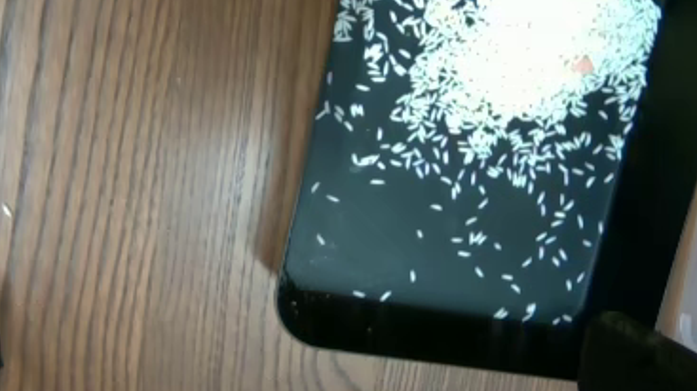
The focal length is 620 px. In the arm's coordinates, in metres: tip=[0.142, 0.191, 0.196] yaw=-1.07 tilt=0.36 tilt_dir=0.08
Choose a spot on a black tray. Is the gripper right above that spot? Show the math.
Black tray: at (489, 306)
Where the gripper would land: (223, 134)
Offset right in the picture ≈ 0.138 m
Offset up in the picture ≈ -0.094 m
Picture right, in the arm's axes = (cos(yaw), sin(yaw)) = (cos(-1.07), sin(-1.07)) = (0.480, -0.877)
Picture up, in the arm's axes = (-sin(yaw), cos(yaw)) = (0.877, 0.480)
Move = offset right × picture right + offset up × picture up = 0.138 × (0.480, -0.877) + (-0.094) × (0.877, 0.480) = (-0.016, -0.166) m
New position = tip + move = (0.142, 0.191) + (-0.016, -0.166) = (0.126, 0.025) m
Distance to move = √((-0.016)² + (-0.166)²) = 0.167 m
Lined up (within 0.02 m)? 0.167 ≥ 0.02, so no
